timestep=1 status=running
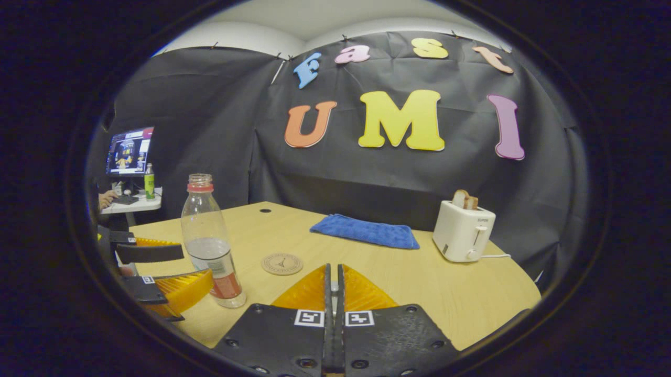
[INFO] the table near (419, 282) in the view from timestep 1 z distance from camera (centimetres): 27.9
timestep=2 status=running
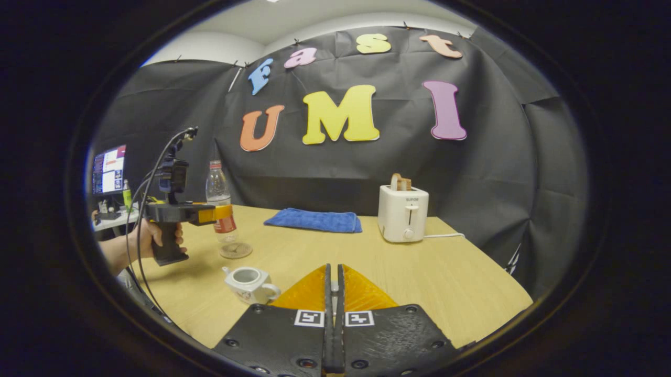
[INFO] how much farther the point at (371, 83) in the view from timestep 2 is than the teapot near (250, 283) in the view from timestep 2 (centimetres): 41.0
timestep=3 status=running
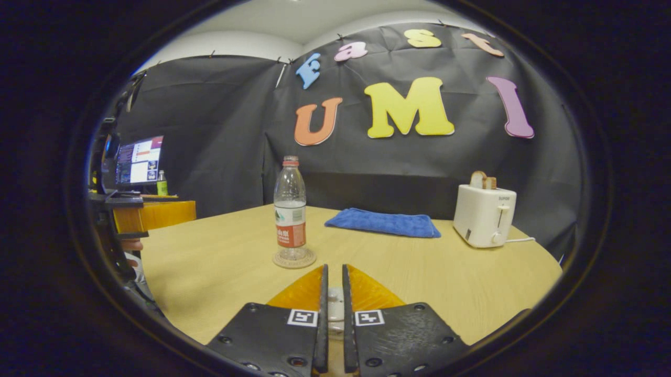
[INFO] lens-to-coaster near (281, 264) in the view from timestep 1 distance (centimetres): 32.6
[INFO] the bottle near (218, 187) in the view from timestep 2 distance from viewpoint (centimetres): 30.3
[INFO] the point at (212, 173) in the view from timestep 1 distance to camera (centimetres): 79.5
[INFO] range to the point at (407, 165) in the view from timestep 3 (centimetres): 58.5
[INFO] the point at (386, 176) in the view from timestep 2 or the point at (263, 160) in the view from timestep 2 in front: point at (386, 176) in the view from timestep 2
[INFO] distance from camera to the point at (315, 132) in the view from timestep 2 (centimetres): 72.5
